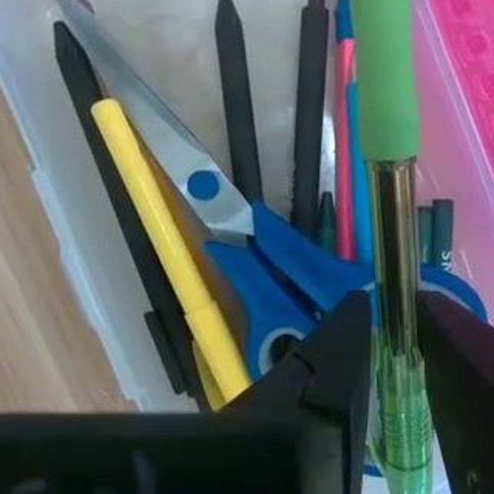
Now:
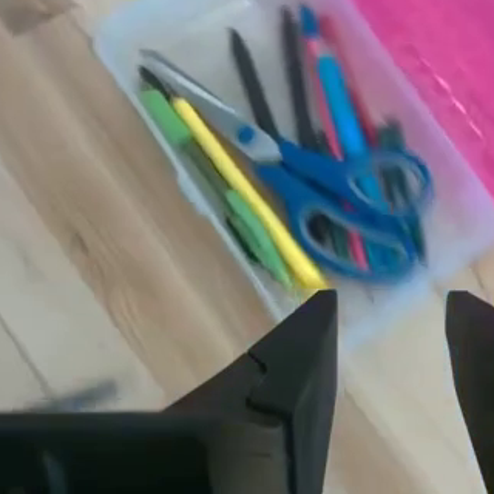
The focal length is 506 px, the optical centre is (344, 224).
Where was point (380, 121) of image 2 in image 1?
[422, 198]
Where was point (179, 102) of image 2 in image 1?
[109, 106]
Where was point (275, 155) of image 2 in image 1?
[244, 226]
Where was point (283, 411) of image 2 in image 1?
on the gripper
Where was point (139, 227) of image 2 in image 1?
[5, 288]
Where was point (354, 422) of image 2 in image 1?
out of view
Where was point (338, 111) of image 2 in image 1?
[362, 179]
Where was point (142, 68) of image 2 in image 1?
[62, 28]
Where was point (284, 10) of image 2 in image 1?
out of view
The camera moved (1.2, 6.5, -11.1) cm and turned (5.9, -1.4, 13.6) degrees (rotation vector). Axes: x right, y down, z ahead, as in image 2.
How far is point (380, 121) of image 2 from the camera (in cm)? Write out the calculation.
In image 1: (422, 198)
Lens distortion: small
Corrected for the turn = (422, 198) rotated by (-5.9, 1.4, -13.6) degrees = (432, 231)
Disparity in y = 231 - 121 = 110 px
Pixels from centre = 231 - 224 = 7 px
Depth = (focal length * move down - pixels from centre * move ahead) / disparity = (506 * 6.5 - 7 * (-11.1)) / 110 = (3289 - (-77.7)) / 110 = 3366.7 / 110 = 30.6 cm
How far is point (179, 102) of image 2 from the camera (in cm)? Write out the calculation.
In image 1: (109, 106)
Lens distortion: small
Corrected for the turn = (109, 106) rotated by (-5.9, 1.4, -13.6) degrees = (112, 216)
Disparity in y = 216 - 102 = 114 px
Pixels from centre = 216 - 224 = -8 px
Depth = (focal length * move down - pixels from centre * move ahead) / disparity = (506 * 6.5 - (-8) * (-11.1)) / 114 = (3289 - 88.8) / 114 = 3200.2 / 114 = 28.1 cm
